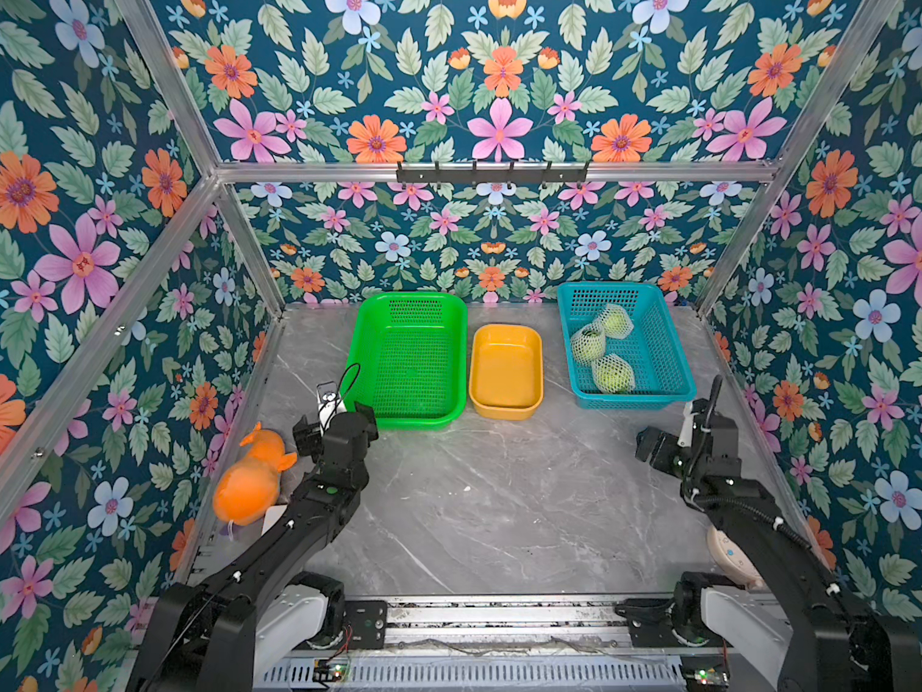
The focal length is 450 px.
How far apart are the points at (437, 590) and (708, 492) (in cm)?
48.4
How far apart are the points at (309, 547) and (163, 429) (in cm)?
47.7
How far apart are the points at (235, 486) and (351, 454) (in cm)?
32.0
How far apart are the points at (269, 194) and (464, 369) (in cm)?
59.0
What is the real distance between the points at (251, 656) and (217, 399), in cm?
69.8
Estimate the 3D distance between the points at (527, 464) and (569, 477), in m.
0.09
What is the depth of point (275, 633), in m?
0.53
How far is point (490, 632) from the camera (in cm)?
75.1
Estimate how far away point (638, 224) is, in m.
1.08
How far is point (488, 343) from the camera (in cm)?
110.8
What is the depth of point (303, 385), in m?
1.07
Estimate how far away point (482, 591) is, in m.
0.80
